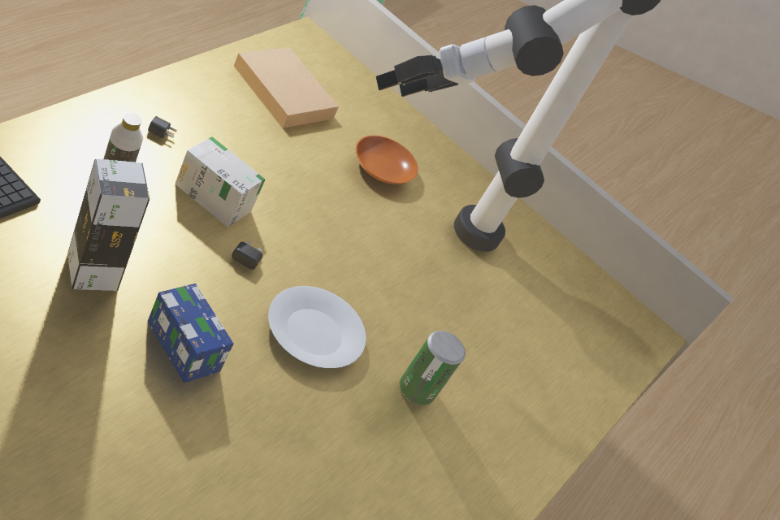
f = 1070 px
The box at column 219, row 181 has a depth from the camera of 180 cm.
The camera sees pixel column 624, row 216 at a depth of 212 cm.
The photo places the bottle at column 125, row 140 at a depth of 175 cm.
In this image, the depth of pixel column 730, row 513 is roughly 295 cm.
Between pixel column 106, row 231 and pixel column 545, row 137, the one that comes first in depth is pixel column 106, row 231.
